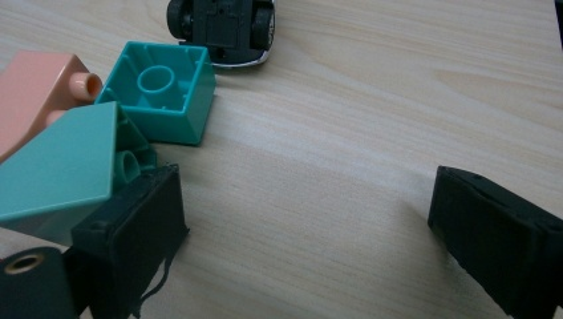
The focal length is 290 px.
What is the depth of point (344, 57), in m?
0.14
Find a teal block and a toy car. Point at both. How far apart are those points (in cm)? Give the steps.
Teal block: pixel (161, 80), depth ≈ 10.8 cm
Toy car: pixel (229, 25), depth ≈ 11.7 cm
Gap across the image ≈ 3.4 cm
Depth gap = 11.7 - 10.8 = 0.9 cm
Distance = √(gap across the image² + depth gap²) = √(3.4² + 0.9²) = 3.5 cm
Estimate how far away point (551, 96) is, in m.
0.13
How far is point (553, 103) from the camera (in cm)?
12.5
